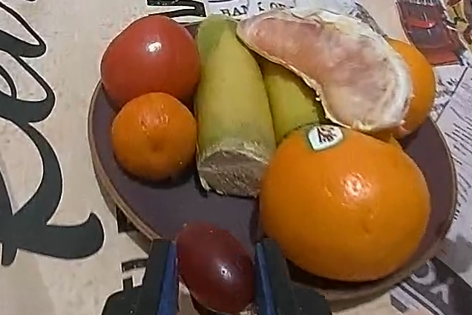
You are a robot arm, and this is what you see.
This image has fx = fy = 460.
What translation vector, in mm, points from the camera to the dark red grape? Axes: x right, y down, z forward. [-1, 33, 111]
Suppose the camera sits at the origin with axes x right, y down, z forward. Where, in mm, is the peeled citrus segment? [51, -32, 205]
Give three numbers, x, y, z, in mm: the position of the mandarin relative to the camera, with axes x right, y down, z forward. [-27, -1, 184]
